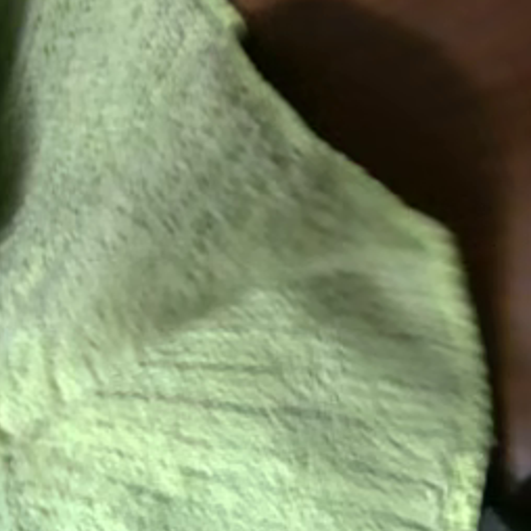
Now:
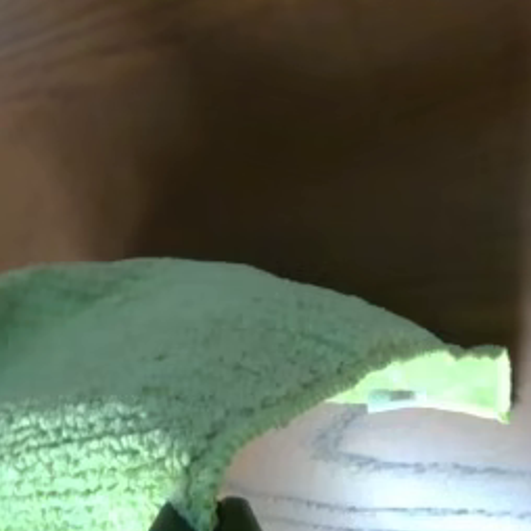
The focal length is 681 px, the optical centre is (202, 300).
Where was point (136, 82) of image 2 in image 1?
out of view
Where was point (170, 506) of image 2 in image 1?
on the gripper
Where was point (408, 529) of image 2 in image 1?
out of view
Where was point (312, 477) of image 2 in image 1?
out of view
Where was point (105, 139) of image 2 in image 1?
out of view
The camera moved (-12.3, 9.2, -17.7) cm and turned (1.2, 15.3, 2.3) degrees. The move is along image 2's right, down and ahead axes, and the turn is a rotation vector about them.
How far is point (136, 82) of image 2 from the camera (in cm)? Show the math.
Match in image 1: out of view, so can't triangulate
Estimated depth ≈ 38.7 cm
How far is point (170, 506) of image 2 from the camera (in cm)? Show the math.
Match in image 1: it moves with the camera, so can't triangulate
Estimated depth ≈ 8.8 cm
